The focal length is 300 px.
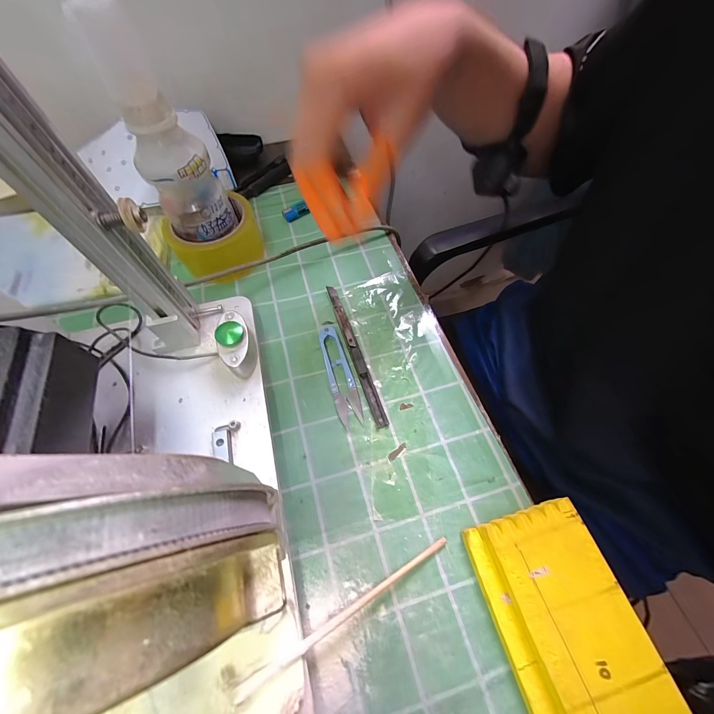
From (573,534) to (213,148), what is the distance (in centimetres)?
56.4

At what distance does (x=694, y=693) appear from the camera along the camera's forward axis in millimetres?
222

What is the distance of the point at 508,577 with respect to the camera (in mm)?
199

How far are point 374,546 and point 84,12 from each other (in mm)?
405

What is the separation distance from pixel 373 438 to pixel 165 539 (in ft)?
0.664

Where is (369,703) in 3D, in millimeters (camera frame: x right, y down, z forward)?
(8, 217, 189)

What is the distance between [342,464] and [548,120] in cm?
39.3

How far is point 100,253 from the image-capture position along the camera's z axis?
0.633ft

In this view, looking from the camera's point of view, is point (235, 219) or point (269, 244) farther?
point (269, 244)

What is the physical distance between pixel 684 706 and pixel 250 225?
0.483m

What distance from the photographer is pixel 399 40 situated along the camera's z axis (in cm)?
19.2

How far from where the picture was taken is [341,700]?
19.1 centimetres

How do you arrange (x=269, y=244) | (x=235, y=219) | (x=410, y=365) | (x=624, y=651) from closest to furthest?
(x=624, y=651) < (x=410, y=365) < (x=235, y=219) < (x=269, y=244)

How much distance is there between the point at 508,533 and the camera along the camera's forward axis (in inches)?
8.25

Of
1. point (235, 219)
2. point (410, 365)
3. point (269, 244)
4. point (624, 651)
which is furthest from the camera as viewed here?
point (269, 244)

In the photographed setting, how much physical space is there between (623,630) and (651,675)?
0.021 metres

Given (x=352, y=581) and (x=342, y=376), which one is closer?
(x=352, y=581)

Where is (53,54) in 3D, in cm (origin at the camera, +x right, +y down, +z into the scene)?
(-41.9, -41.9, 41.8)

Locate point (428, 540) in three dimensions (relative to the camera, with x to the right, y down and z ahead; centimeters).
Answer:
(5.4, 13.9, 22.9)

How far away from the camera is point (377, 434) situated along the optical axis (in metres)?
0.267

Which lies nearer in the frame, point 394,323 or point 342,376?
point 342,376

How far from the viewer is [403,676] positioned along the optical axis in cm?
19.5

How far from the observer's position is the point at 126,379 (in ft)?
0.884
